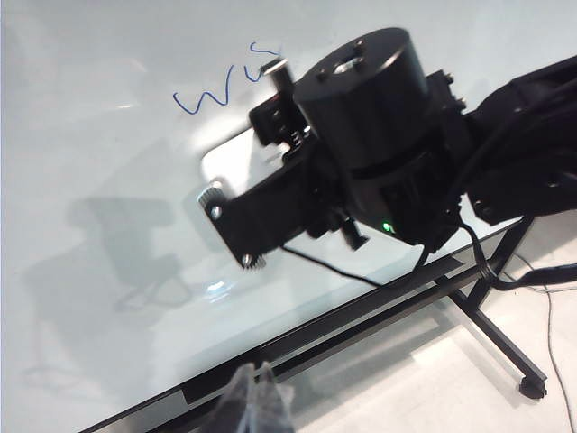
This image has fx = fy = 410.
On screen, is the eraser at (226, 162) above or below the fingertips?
above
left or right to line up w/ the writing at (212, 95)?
left
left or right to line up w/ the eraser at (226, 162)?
left
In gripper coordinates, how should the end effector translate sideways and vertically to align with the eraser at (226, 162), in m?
left: 0.062; down: 0.068
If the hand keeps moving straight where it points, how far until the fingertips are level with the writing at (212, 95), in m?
0.294
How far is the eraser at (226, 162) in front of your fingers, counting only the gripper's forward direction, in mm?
311
